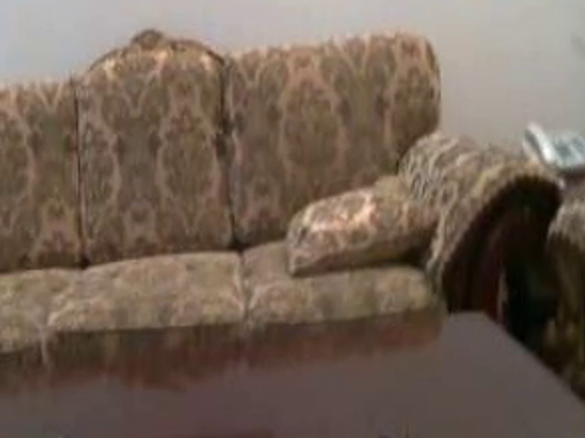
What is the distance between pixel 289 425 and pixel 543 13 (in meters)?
2.117

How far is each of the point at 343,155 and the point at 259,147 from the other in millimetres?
293

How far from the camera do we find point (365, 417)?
3.623 ft

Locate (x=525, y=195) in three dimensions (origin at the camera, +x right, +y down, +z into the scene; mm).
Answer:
(594, -46, 1807)

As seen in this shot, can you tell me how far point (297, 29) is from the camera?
2.628m

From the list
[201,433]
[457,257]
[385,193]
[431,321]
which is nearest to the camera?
[201,433]

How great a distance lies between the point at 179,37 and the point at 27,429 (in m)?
1.688

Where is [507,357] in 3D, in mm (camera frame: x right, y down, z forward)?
(391, 193, 1275)

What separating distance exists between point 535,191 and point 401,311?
16.28 inches

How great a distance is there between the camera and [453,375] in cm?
122.1

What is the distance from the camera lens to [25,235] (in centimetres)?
223.0

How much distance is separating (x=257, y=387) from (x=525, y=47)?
197.5 centimetres

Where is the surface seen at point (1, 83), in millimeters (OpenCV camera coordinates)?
(-1177, -416, 2498)

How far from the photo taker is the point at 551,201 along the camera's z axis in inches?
71.55

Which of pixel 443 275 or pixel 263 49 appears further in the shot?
pixel 263 49

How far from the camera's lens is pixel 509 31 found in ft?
9.007

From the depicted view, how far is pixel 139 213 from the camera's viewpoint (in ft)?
7.474

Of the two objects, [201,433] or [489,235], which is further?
[489,235]

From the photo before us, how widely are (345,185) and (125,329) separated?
3.085ft

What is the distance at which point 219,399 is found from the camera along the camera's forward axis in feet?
3.869

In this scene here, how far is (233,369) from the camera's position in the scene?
129.1 centimetres

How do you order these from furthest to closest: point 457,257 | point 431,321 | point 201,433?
point 457,257 > point 431,321 > point 201,433

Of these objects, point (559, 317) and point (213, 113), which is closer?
point (559, 317)
